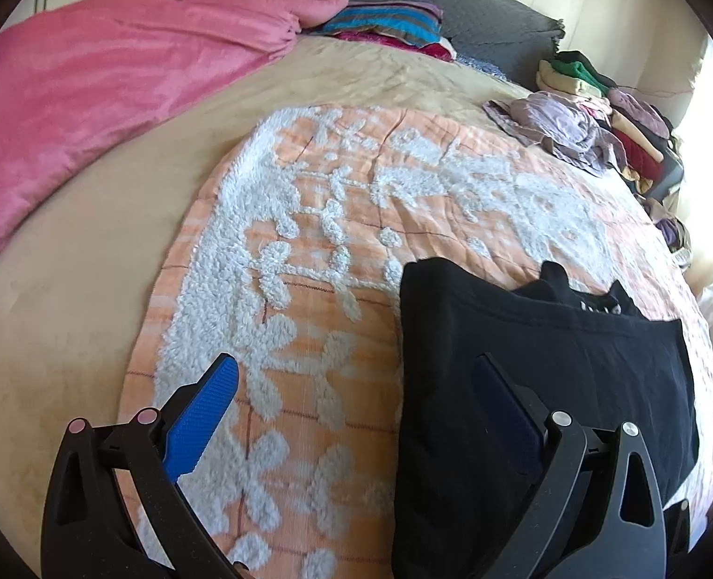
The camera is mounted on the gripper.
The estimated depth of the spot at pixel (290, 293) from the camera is 168 mm.
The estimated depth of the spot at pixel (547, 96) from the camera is 499 mm.
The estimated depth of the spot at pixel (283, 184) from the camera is 228 mm.
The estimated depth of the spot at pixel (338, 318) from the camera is 165 mm.
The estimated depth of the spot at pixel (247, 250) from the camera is 181 mm.
